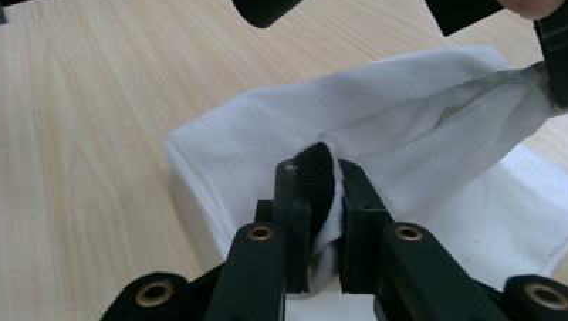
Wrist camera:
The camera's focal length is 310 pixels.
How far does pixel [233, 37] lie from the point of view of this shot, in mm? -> 277 millimeters
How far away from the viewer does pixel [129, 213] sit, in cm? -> 17.6 centimeters
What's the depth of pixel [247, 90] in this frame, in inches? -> 9.2 inches
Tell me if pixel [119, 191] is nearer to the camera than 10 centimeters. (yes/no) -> no
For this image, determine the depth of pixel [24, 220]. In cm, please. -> 17.6 centimeters
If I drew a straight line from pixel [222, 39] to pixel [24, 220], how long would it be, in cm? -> 19.8 centimeters
